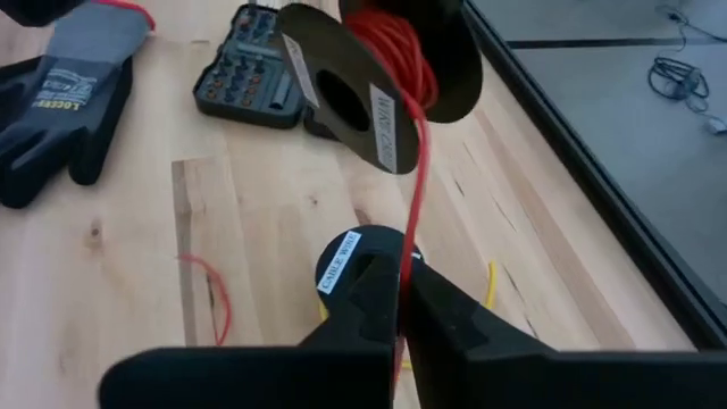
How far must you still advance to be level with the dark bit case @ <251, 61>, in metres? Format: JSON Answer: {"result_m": 0.275}
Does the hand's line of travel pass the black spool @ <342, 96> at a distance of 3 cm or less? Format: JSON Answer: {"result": false}
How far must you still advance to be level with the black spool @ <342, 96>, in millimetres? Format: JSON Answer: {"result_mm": 45}
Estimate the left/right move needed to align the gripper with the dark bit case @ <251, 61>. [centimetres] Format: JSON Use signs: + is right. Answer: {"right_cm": -11.8}
